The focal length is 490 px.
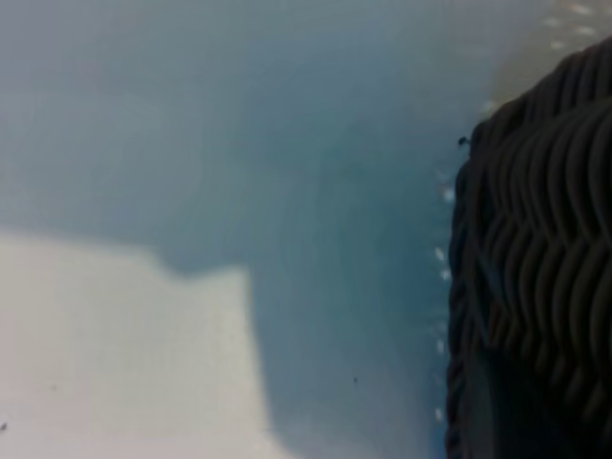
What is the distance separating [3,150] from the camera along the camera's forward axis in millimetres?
37
